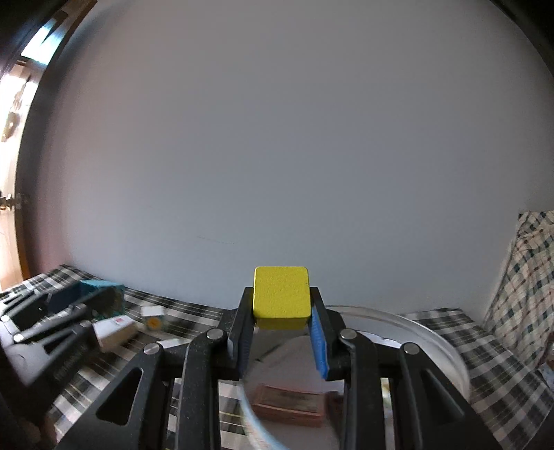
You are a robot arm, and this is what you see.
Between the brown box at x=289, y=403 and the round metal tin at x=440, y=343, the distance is 21.2 centimetres.
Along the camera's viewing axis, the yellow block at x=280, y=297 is 10.1 centimetres out.
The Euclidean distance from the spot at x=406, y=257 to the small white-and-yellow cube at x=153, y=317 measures 45.5 centimetres.
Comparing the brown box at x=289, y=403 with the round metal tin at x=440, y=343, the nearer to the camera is the brown box.
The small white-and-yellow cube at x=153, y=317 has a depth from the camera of 26.9 centimetres.
